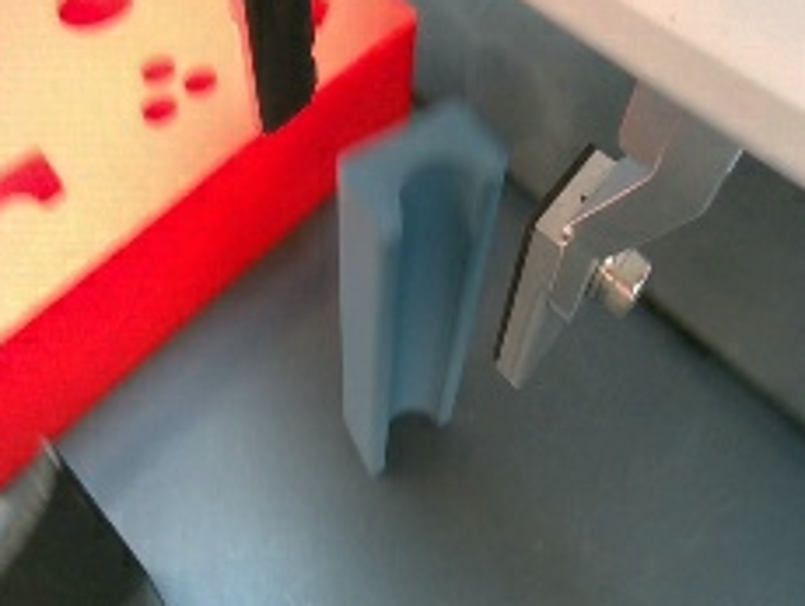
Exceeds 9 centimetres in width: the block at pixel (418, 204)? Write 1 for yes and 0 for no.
0
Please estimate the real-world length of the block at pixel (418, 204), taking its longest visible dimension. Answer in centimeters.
9.8 centimetres.
